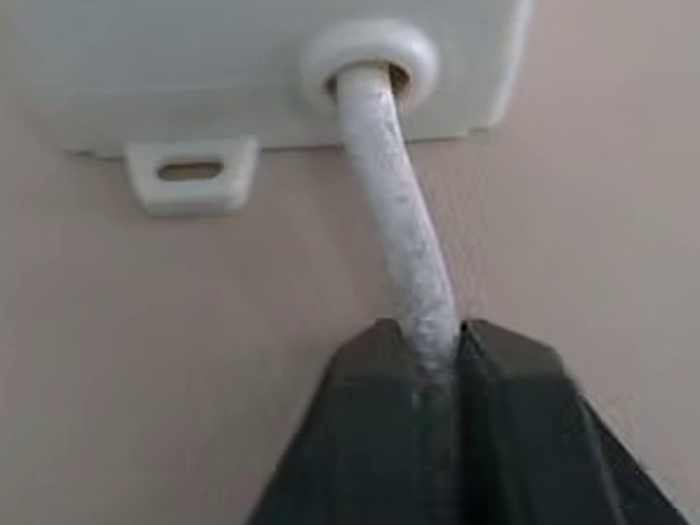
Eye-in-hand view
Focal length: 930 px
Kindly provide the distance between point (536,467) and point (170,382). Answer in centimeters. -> Somewhere around 5.1 cm.
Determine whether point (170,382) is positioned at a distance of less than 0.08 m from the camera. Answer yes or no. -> no
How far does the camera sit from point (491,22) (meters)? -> About 0.103 m.
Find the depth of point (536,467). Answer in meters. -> 0.068 m.
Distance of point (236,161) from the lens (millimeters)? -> I'd say 114 mm.
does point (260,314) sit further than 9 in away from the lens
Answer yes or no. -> no
